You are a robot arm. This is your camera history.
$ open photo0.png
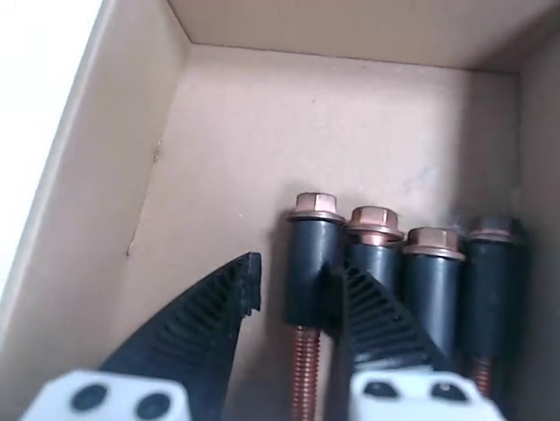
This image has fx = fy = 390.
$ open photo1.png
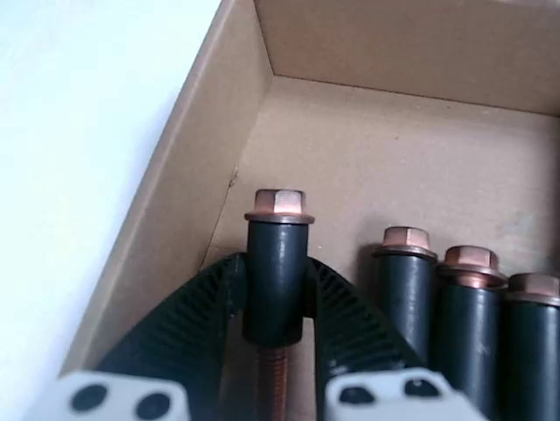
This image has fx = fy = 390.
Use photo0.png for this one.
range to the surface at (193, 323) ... 0.097 m
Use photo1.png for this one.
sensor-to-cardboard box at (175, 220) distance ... 0.122 m
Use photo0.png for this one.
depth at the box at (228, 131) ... 0.166 m
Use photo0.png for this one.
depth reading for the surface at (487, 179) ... 0.149 m
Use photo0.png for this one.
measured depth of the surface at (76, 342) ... 0.130 m
